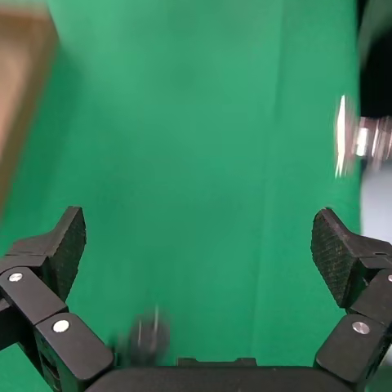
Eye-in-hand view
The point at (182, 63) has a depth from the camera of 0.425 m.
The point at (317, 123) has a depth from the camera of 0.413 m.
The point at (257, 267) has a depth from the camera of 0.355 m.
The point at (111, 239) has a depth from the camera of 0.350 m.
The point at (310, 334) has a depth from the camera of 0.338 m.
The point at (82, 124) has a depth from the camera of 0.387 m.
